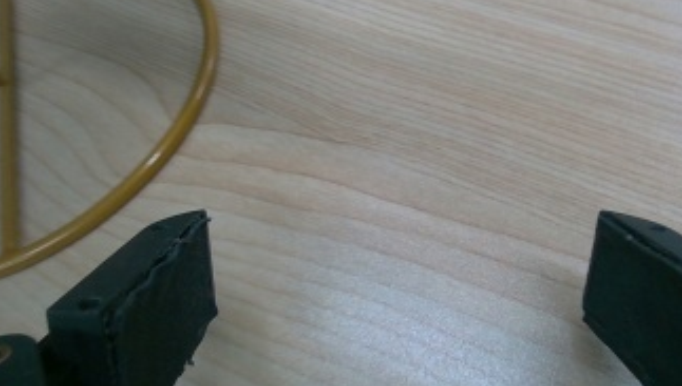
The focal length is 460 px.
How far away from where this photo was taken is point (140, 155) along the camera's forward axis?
0.148m

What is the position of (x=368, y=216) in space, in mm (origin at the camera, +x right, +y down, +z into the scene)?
(8, 6, 125)

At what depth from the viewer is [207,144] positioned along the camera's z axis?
14.6cm

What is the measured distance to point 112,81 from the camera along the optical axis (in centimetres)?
16.8

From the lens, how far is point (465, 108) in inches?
5.43

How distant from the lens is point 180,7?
18.3 centimetres

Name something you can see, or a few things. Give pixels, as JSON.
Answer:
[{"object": "ring", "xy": [180, 110]}]

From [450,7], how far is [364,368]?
0.408 ft

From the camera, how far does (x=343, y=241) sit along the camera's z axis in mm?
122

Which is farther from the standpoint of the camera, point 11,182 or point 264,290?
point 11,182

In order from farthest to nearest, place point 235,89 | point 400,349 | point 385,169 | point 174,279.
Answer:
point 235,89
point 385,169
point 400,349
point 174,279

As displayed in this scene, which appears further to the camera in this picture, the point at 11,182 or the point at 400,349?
the point at 11,182

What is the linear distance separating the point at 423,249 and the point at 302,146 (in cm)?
4.9

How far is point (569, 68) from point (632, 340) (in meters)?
0.093

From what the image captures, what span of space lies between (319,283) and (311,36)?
0.299 feet

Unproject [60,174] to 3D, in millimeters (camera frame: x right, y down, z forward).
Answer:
(-89, -6, 149)

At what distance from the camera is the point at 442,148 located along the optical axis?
13.2cm

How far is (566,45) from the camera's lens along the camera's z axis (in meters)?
0.144
